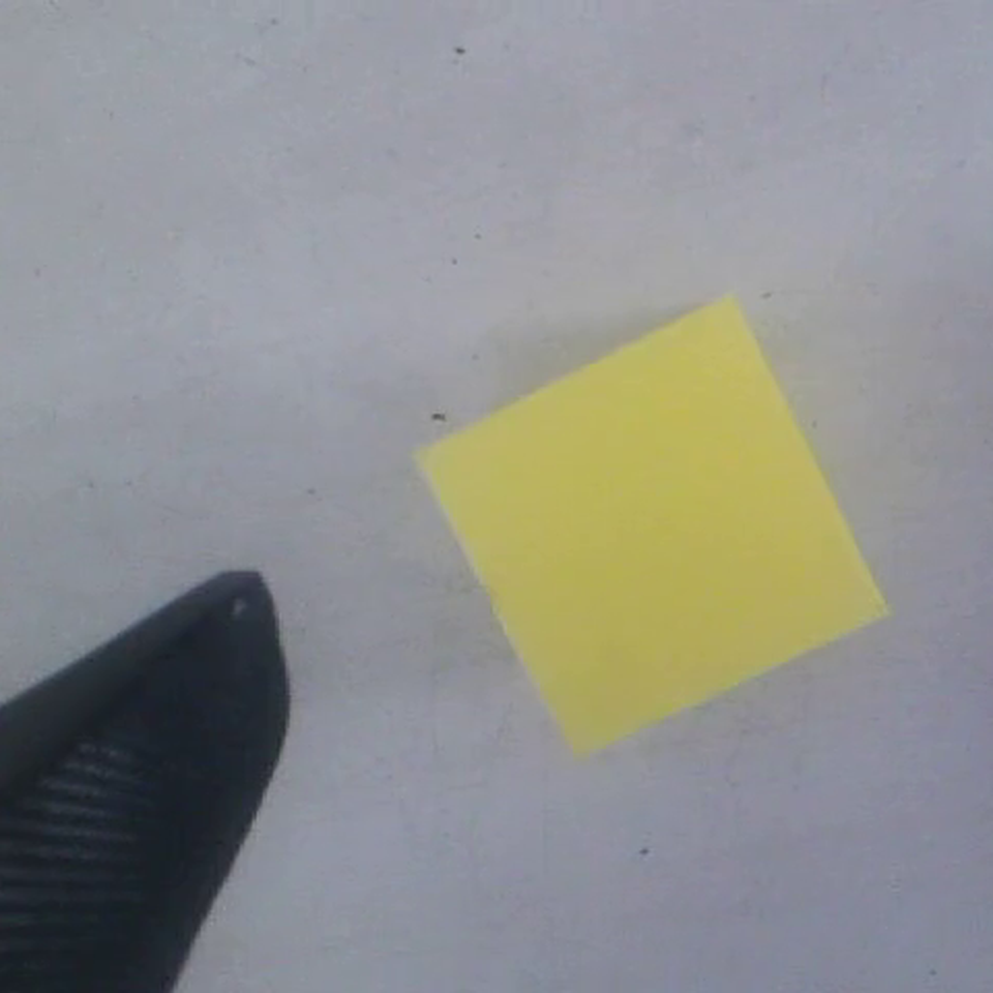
find the forward offset of the yellow cube at (652, 520) from the fingertips along the gripper's axis
Roughly is fine. Reply in plain English.
2 inches more.
